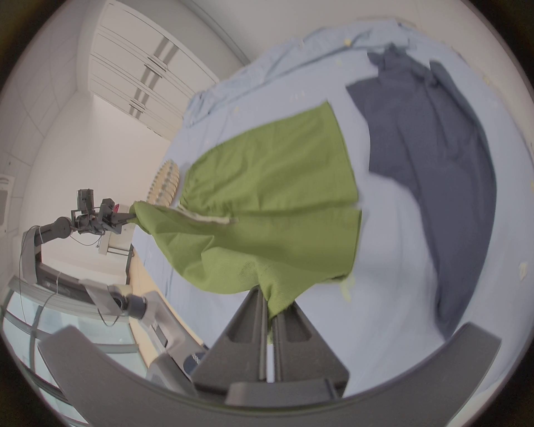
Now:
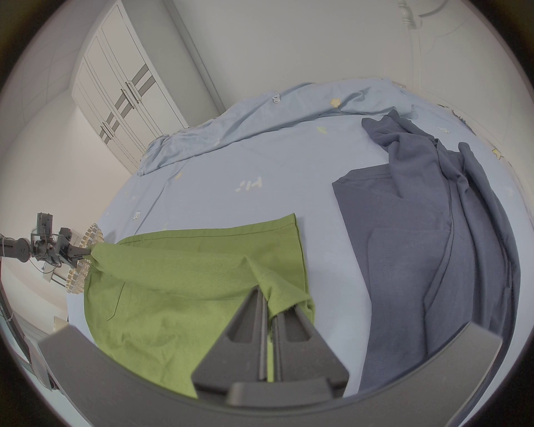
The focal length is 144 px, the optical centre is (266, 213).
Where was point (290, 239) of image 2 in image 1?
[326, 107]
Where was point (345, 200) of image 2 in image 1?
[352, 91]
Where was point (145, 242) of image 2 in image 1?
[229, 144]
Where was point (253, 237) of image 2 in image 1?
[306, 112]
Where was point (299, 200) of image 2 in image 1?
[328, 96]
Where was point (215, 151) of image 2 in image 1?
[261, 87]
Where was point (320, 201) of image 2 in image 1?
[339, 94]
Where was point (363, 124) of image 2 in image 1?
[368, 55]
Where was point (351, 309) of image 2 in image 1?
[359, 126]
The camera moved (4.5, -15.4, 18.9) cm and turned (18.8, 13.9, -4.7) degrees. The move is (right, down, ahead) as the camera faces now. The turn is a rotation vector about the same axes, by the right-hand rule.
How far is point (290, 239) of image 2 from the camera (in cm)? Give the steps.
In image 1: (326, 107)
Lens distortion: too large to triangulate
Estimated depth: about 15.7 cm
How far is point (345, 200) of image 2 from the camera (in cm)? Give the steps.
In image 1: (352, 91)
Lens distortion: too large to triangulate
Estimated depth: about 17.1 cm
